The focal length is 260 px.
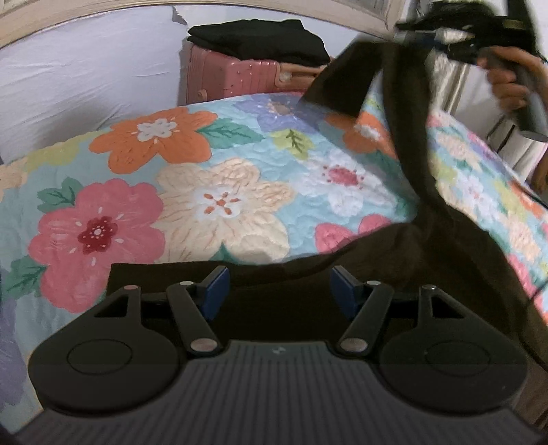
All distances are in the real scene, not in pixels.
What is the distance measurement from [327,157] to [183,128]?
0.689 feet

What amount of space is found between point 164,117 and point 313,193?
26.4 centimetres

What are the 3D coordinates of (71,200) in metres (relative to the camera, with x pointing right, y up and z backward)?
(-0.233, 0.022, -0.221)

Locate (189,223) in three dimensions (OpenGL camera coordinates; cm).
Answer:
(-8.3, -0.3, -23.6)

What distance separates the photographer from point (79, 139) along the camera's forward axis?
29.4 cm

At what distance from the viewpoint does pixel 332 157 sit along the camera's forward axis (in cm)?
34.1

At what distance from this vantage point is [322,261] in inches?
8.98

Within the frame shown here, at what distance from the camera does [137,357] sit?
0.172ft

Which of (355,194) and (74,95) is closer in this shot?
(355,194)

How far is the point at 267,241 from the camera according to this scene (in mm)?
237

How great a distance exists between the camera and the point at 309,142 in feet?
1.170

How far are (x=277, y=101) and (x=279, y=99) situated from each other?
0.011m

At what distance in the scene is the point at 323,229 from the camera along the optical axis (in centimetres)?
25.6

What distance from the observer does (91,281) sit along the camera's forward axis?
175mm

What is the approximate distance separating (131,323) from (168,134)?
31.9 cm

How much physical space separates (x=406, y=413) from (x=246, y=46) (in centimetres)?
61.1

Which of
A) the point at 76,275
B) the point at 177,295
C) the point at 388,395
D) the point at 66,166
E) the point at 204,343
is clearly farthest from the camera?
the point at 66,166

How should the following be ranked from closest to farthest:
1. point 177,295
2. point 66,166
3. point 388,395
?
point 388,395, point 177,295, point 66,166

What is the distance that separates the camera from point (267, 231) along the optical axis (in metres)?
0.244

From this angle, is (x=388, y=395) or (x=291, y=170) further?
(x=291, y=170)

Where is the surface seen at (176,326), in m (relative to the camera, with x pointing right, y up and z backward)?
(-0.032, -0.033, -0.072)

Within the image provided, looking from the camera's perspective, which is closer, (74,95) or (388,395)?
(388,395)

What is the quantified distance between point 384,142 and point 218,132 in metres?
0.275
